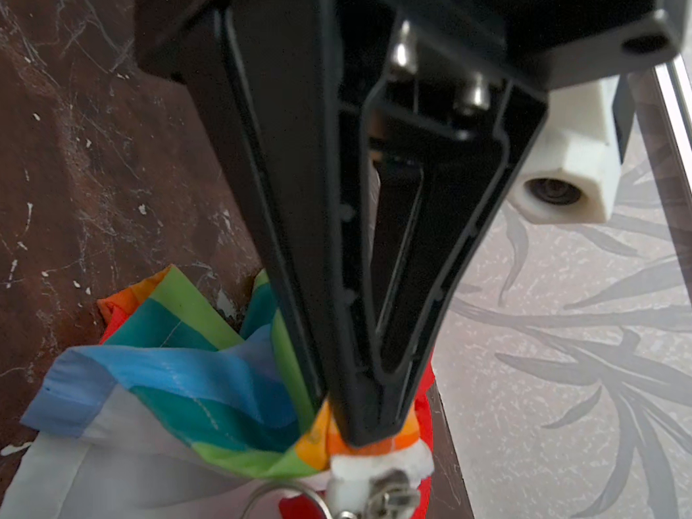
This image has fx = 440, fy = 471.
between point column 379, row 376 and point column 296, row 35 which is further from camera -> point column 379, row 376
What's the depth to point column 58, row 98 in m? Round it. -> about 0.27 m
distance from camera to point column 295, row 99 in m? Round it. -> about 0.07 m
the depth at point column 13, row 81 in m? Round it. -> about 0.25 m
Give the depth of point column 269, row 22 relative to the camera. Measure in m. Round it. -> about 0.07 m
How far is point column 2, row 210 from me, looking through this camera in m? Round it. -> about 0.23 m
Please determine how far apart point column 58, row 98 and point column 296, row 35 are. Measure in m. Round it. -> about 0.26 m
In the actual world, point column 2, row 210 is how far from point column 379, row 376 in m? Round it. -> about 0.22 m
